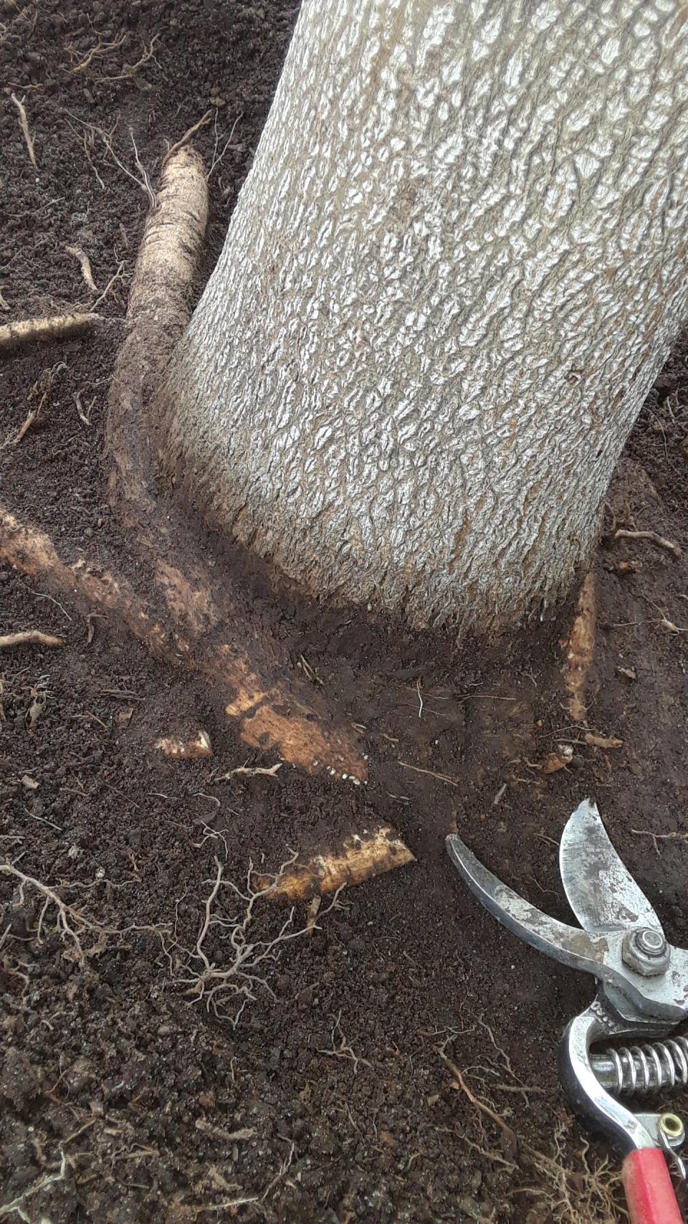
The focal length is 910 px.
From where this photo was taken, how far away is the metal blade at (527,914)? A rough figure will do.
31cm.

